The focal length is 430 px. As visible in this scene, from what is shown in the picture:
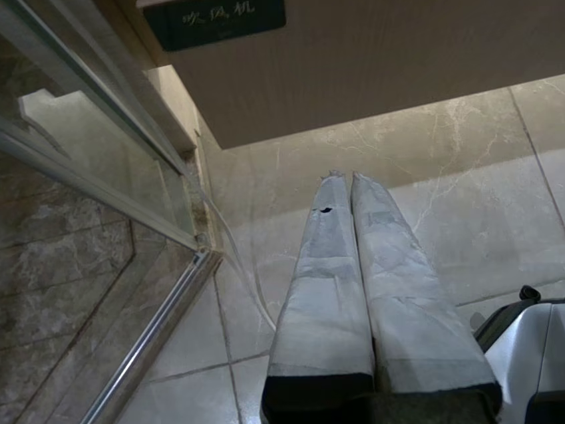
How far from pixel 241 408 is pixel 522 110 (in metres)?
0.675

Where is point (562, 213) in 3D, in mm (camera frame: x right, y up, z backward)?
(460, -4, -676)

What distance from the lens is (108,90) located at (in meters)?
0.449

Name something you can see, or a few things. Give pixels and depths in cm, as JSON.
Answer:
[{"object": "pale marble floor", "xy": [482, 216], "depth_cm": 68.7}]

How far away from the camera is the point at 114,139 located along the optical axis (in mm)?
453

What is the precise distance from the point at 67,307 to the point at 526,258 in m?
0.713

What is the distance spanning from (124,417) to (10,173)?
1.422ft

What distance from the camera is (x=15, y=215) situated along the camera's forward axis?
71.5 centimetres

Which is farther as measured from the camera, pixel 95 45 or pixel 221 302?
pixel 221 302

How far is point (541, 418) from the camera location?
0.400 metres

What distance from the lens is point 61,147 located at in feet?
1.087

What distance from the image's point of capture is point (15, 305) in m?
0.669

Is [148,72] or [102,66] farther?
[148,72]

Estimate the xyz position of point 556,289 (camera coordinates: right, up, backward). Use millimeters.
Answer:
(431, -122, -647)

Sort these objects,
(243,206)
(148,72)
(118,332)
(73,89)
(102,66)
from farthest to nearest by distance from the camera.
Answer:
1. (243,206)
2. (118,332)
3. (148,72)
4. (102,66)
5. (73,89)

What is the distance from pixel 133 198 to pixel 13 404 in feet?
1.343

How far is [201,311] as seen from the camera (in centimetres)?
67.6

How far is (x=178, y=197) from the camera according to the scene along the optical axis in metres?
0.641
